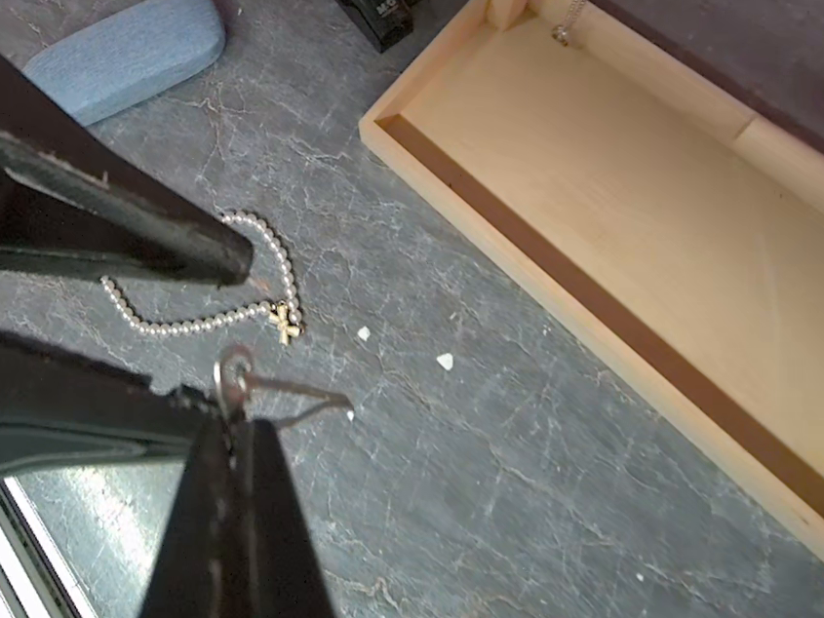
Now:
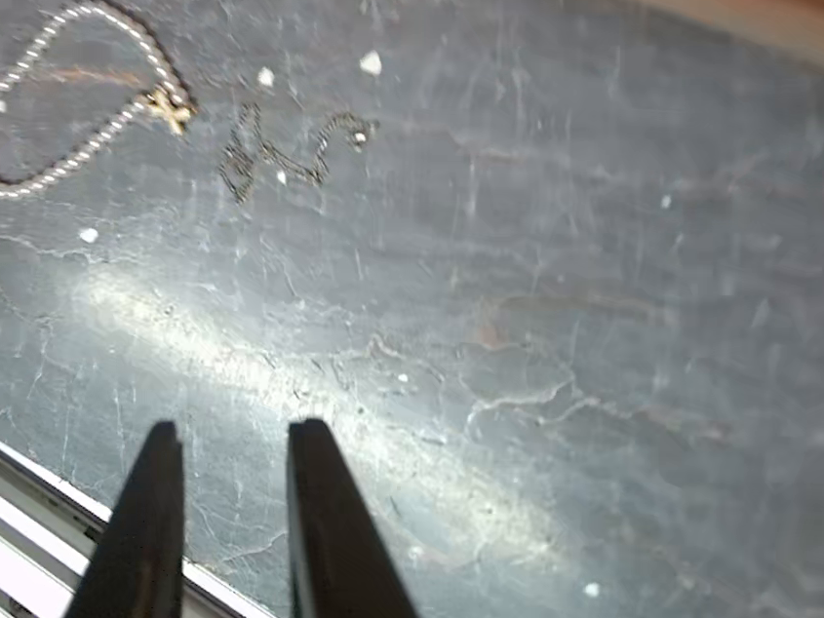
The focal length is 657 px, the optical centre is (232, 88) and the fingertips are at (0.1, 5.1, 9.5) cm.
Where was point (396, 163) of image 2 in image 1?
[441, 446]
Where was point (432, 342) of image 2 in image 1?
[426, 608]
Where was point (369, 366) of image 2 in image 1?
[369, 605]
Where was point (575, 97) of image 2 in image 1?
[591, 460]
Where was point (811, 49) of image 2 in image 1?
[773, 507]
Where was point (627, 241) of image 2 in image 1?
[602, 595]
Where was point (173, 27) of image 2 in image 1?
[307, 263]
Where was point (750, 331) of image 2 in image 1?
out of view
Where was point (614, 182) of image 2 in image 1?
[604, 542]
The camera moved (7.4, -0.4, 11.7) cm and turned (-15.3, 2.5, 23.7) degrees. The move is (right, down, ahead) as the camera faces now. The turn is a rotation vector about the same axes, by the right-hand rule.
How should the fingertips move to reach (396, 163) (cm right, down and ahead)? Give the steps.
Same point in image 1: (441, 446)
Lens distortion: small, but non-square pixels can throw off triangulation
Estimated depth ≈ 29.0 cm
Right of the camera ≈ 7.2 cm
Down from the camera ≈ 3.1 cm
From the fingertips = (right, down, depth) - fingertips = (7.2, 3.1, 29.0) - (0.1, 5.1, 9.5) = (7.1, -2.0, 19.5) cm
If I closed now, would that point be between the fingertips? no
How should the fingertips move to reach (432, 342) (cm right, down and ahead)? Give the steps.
Same point in image 1: (426, 608)
Lens distortion: small, but non-square pixels can throw off triangulation
Estimated depth ≈ 28.3 cm
Right of the camera ≈ 8.6 cm
Down from the camera ≈ 10.2 cm
From the fingertips = (right, down, depth) - fingertips = (8.6, 10.2, 28.3) - (0.1, 5.1, 9.5) = (8.5, 5.1, 18.8) cm
If I closed now, would that point be between the fingertips? no
